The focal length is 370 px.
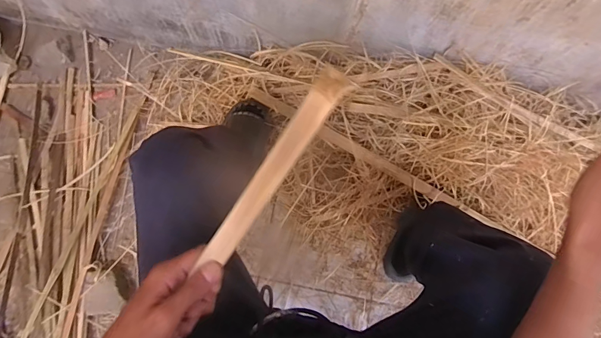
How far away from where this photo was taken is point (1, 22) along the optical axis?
41.93 inches

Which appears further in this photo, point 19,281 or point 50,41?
point 50,41

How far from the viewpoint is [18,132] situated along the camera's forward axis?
102.4 centimetres

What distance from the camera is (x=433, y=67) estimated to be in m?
0.866

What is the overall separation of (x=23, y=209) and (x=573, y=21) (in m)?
1.293

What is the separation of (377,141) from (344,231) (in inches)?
9.74

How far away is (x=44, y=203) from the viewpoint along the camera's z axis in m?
0.951

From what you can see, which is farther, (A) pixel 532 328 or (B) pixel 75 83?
(B) pixel 75 83

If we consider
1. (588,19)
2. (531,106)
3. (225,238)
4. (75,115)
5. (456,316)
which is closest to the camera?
(225,238)

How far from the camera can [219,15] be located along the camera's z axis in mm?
894

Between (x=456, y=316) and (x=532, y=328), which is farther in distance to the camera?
(x=456, y=316)

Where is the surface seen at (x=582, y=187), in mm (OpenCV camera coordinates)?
(229, 15, 302)

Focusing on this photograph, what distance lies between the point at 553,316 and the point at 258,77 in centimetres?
75.5

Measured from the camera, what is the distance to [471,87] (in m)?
0.863

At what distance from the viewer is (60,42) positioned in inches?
41.51

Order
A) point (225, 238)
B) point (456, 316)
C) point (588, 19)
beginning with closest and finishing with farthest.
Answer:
point (225, 238) → point (456, 316) → point (588, 19)

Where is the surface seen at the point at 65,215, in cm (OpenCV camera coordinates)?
(-60.7, 12.0, 95.6)

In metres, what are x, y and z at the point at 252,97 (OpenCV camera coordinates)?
(-0.128, -0.189, 0.976)

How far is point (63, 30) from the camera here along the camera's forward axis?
1.092 m

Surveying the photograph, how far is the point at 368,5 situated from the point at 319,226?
0.532 meters

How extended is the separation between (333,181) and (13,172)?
86.9 cm

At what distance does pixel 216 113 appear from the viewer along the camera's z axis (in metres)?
1.016

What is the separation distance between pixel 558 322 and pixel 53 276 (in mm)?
1004
